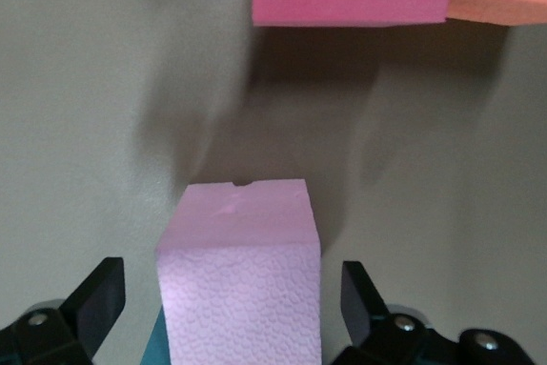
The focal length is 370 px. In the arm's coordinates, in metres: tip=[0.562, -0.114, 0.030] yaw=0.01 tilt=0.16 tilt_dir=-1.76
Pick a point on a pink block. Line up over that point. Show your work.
Pink block: at (239, 254)
Spot straight below the gripper: (233, 280)
Offset right in the image ≈ 0.006 m
Offset up in the image ≈ 0.028 m
Image right, in the arm's axes = (cos(yaw), sin(yaw)) = (cos(0.01), sin(0.01)) = (1.000, 0.010)
Image up, in the arm's axes = (-sin(yaw), cos(yaw)) = (-0.010, 1.000)
Move = offset right × image right + offset up × image up = 0.006 × (1.000, 0.010) + 0.028 × (-0.010, 1.000) = (0.006, 0.028) m
Target = tip + move = (0.562, -0.114) + (0.006, 0.028) = (0.568, -0.086) m
Distance to move = √(0.006² + 0.028²) = 0.029 m
Lined up already (within 0.02 m)? 0.029 ≥ 0.02, so no
